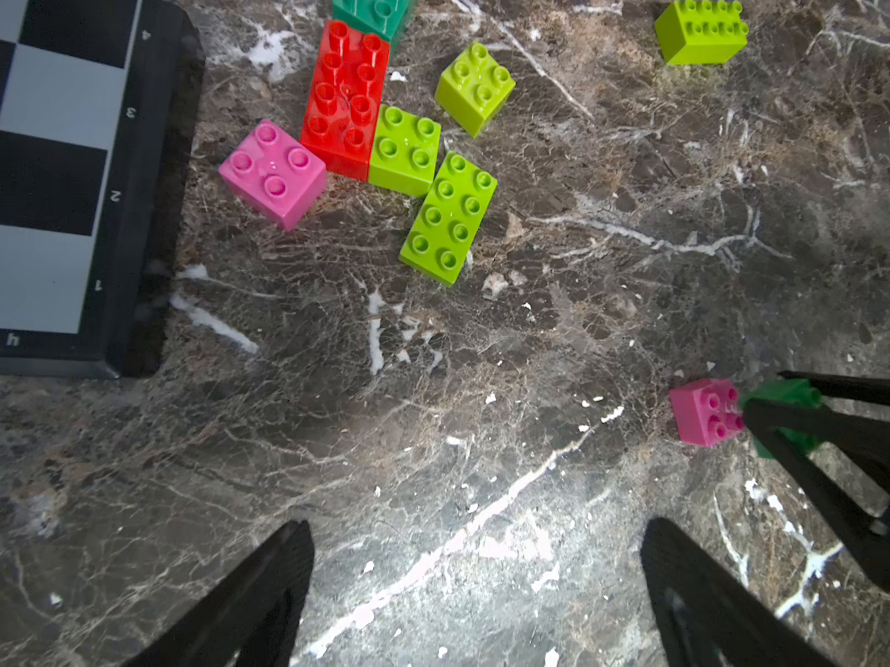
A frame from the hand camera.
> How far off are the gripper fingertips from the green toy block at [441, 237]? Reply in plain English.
Straight-line range from the fingertips to the green toy block at [441, 237]: 13.8 cm.
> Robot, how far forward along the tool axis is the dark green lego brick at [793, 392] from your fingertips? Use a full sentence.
Depth-wise, along the approach, the dark green lego brick at [793, 392] lies in front of the fingers by 9.6 cm.
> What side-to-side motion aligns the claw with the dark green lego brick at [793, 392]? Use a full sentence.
The lateral move that lines the hand up with the dark green lego brick at [793, 392] is 16.8 cm right.
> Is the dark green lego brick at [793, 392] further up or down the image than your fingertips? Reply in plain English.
The dark green lego brick at [793, 392] is further up in the image.
